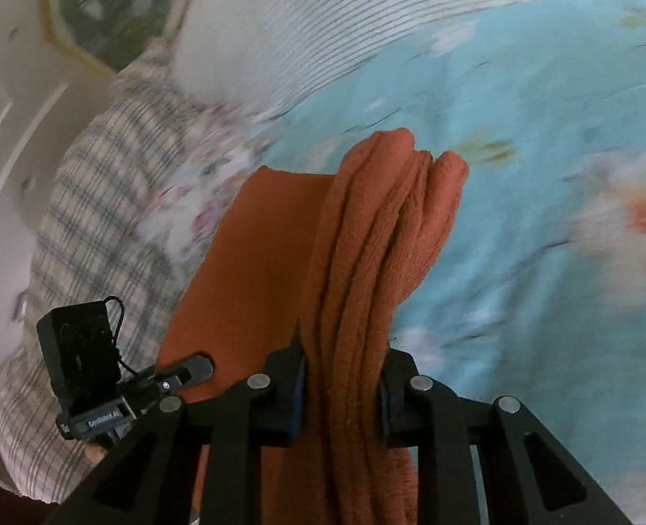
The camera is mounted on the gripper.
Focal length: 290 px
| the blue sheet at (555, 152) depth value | 0.142 m |
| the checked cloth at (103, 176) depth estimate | 0.542 m |
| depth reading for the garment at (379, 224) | 0.096 m |
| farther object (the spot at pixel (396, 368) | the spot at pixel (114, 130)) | The spot at pixel (114, 130) |
